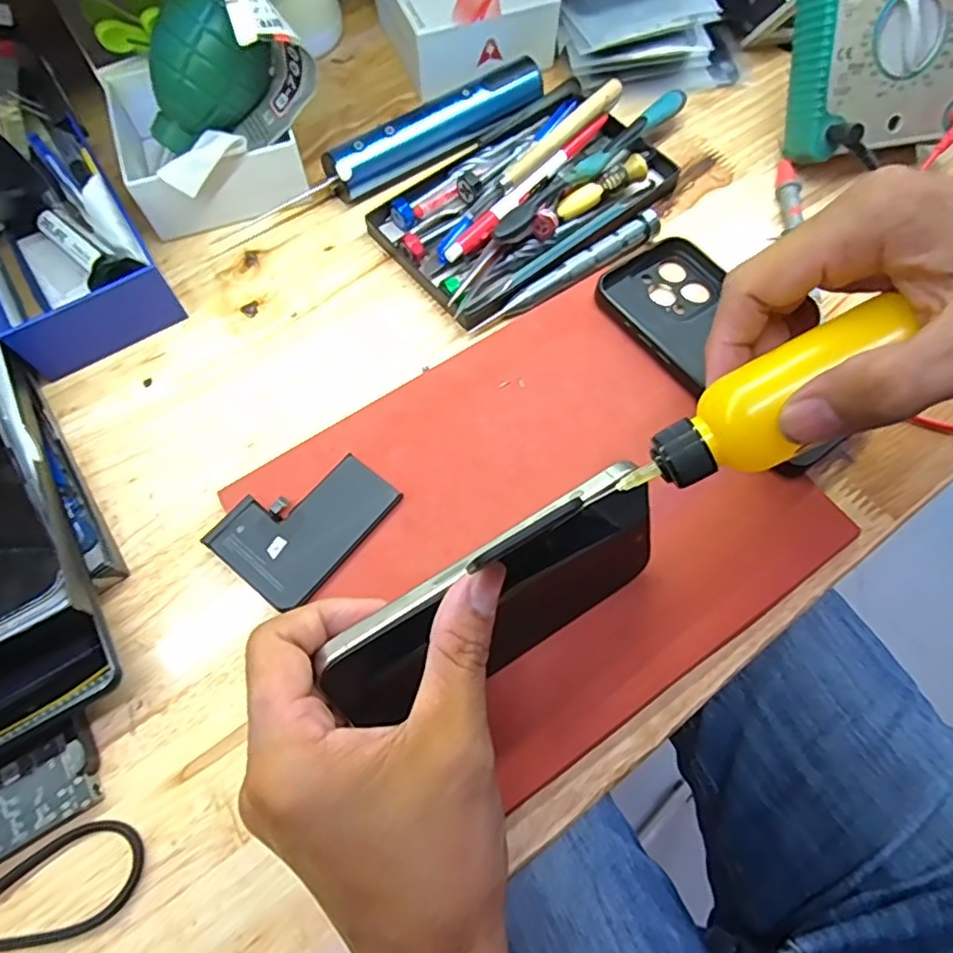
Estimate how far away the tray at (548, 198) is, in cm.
37.4
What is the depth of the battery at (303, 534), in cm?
29.4
